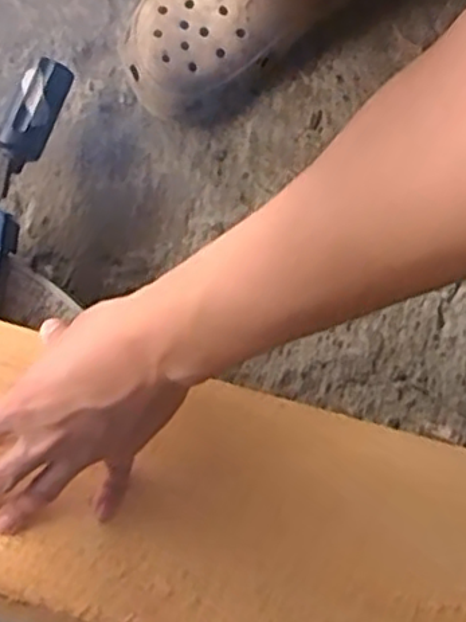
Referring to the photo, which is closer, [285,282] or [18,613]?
[285,282]

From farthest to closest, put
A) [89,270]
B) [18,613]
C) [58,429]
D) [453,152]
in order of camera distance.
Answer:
[89,270]
[18,613]
[58,429]
[453,152]

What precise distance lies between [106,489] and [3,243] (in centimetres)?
17.5

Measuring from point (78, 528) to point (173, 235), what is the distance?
0.740 ft

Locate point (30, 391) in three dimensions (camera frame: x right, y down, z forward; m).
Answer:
(-0.107, 0.040, 0.430)

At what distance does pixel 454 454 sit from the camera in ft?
1.618

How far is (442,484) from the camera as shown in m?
0.489

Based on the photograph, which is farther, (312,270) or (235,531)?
(235,531)

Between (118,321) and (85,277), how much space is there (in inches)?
8.41

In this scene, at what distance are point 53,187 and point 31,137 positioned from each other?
0.058 metres

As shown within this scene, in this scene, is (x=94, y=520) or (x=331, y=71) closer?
(x=94, y=520)

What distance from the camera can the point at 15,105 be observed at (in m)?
0.561

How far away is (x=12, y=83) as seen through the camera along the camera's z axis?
62.2 cm

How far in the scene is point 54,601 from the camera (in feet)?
1.601

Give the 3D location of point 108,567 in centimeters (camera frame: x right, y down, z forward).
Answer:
(-7.2, 14.4, 48.7)

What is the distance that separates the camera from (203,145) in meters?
0.619

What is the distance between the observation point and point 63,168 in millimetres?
619

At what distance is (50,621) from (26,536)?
49 millimetres

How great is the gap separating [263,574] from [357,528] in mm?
60

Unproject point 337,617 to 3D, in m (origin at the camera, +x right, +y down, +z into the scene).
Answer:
(0.060, 0.170, 0.486)

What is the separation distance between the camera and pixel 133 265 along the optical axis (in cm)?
61.2

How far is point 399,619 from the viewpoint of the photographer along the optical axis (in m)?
0.485

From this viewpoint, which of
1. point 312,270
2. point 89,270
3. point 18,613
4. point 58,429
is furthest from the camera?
point 89,270
